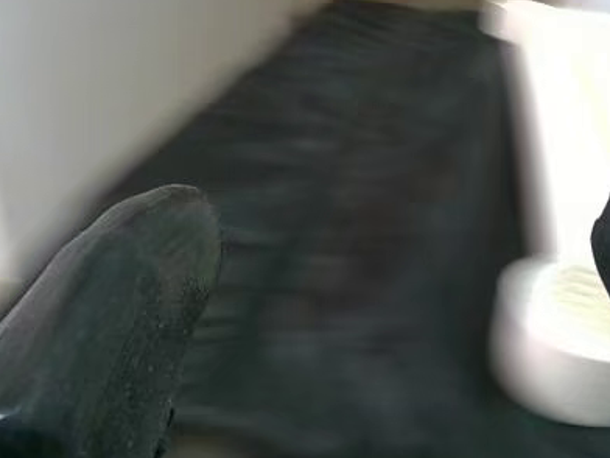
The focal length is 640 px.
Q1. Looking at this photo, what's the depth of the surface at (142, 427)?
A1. about 7.6 cm

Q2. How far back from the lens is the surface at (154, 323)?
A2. about 7.8 cm

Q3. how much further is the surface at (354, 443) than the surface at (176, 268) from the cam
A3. about 12.5 cm

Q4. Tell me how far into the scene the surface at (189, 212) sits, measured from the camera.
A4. about 9.1 cm

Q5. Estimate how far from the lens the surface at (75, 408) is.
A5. about 6.2 cm

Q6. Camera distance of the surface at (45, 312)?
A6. about 6.7 cm

